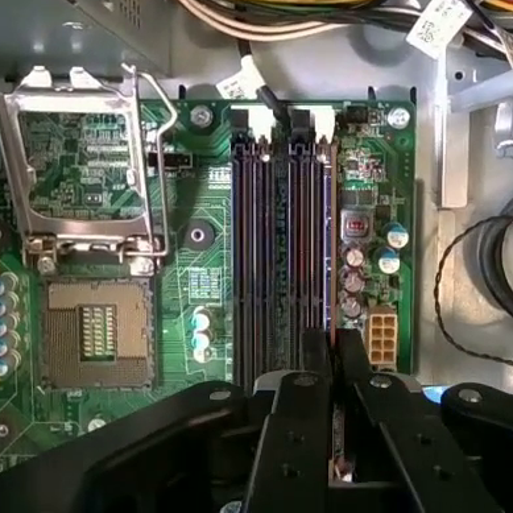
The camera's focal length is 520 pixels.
How broad is the processor socket at (98, 335)? No need to be exact. Say it as you would aloud. -> Four centimetres
Estimate depth: the ram at (327, 251). No need to be exact. Say it as you would aloud. -> Nineteen centimetres
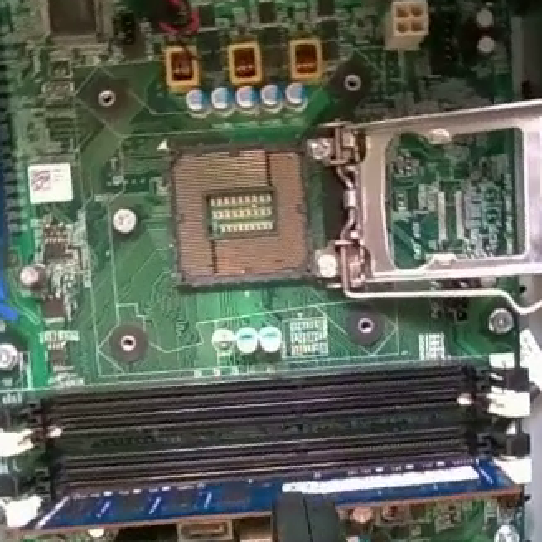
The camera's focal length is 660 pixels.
How broad is the open CPU socket at (241, 214)? No need to be exact. Say it as you would aloud. -> Four centimetres
Estimate depth: the open CPU socket at (241, 214). No need to be exact. Say it as you would aloud. -> Twenty centimetres
